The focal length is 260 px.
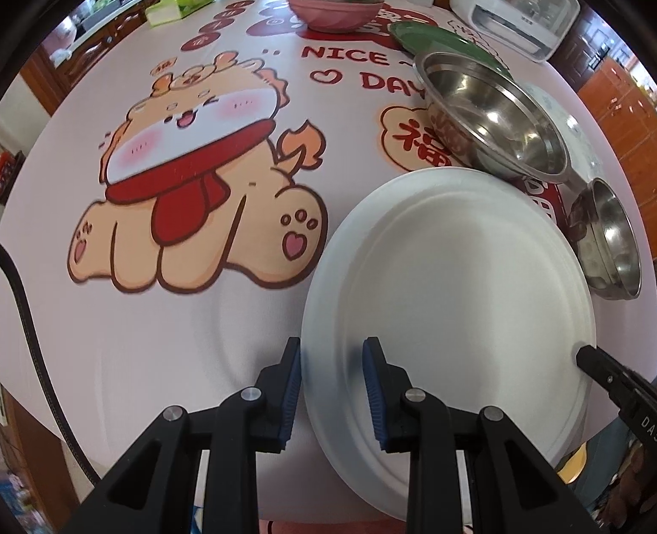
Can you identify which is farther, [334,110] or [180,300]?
[334,110]

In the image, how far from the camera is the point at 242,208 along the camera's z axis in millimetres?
150

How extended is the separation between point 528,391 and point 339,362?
0.460 ft

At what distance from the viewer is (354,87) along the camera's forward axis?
193 millimetres

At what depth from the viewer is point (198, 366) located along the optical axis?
12.3 centimetres

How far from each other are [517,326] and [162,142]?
0.976 feet

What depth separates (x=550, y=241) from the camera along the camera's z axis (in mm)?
145

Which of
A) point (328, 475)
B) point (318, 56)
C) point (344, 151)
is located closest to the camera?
point (328, 475)

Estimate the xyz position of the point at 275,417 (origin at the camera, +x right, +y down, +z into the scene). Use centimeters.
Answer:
(-1.5, 4.3, 6.5)

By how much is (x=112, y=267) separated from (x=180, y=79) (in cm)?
20.8

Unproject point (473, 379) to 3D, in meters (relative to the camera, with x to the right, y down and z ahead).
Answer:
(0.085, 0.065, 0.127)

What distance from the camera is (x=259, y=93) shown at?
18.3cm

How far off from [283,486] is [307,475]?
0.02m

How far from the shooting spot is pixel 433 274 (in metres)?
0.14

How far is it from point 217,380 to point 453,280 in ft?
0.48

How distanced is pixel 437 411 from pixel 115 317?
0.18 m

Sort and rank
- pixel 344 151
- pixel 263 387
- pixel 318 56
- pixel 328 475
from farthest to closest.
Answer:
1. pixel 318 56
2. pixel 344 151
3. pixel 328 475
4. pixel 263 387

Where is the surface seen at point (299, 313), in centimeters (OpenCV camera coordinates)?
(-1.6, 2.5, 13.6)

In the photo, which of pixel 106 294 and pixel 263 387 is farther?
pixel 106 294

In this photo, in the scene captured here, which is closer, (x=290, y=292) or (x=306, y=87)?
(x=290, y=292)

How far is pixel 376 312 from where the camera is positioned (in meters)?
0.13

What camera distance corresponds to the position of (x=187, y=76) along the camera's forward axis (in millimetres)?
193

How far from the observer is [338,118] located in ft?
0.58
